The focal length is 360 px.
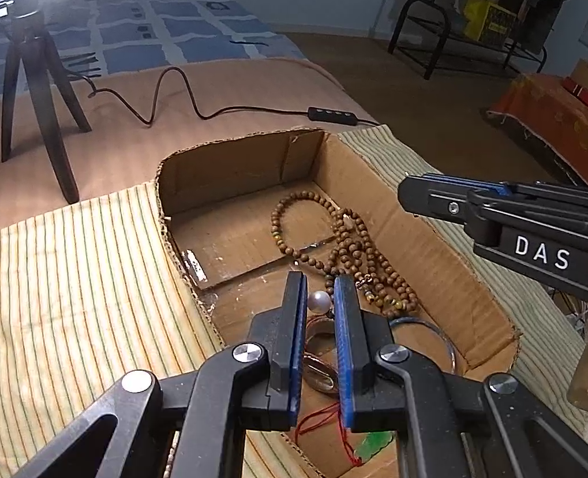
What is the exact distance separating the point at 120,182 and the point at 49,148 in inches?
3.20

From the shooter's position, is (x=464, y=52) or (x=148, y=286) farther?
(x=464, y=52)

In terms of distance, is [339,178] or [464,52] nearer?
[339,178]

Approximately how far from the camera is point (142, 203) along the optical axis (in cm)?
29.9

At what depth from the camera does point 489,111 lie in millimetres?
1394

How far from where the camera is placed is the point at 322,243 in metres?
0.304

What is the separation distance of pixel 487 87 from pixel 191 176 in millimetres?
2118

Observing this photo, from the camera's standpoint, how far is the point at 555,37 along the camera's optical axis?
2.056 meters

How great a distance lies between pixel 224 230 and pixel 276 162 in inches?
3.14

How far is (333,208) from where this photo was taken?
328 millimetres

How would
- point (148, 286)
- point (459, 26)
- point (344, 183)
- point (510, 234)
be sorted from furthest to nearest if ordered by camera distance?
point (459, 26)
point (344, 183)
point (148, 286)
point (510, 234)

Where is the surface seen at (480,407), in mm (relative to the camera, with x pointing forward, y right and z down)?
(66, 41, 39)

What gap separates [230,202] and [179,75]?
278 millimetres

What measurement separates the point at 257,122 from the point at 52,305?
0.315m

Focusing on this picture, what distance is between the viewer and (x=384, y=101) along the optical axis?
4.269 feet

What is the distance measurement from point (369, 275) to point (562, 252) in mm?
206

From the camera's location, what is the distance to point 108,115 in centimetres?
37.8

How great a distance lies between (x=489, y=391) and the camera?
2.60 inches

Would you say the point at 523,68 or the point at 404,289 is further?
the point at 523,68

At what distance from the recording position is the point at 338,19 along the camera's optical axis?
1.691 metres

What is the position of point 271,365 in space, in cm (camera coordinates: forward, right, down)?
(8.2, -0.6, 3.1)

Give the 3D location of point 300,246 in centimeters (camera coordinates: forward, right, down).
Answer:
(29.8, 0.6, 0.6)

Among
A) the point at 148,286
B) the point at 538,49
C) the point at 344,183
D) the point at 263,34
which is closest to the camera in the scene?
the point at 148,286
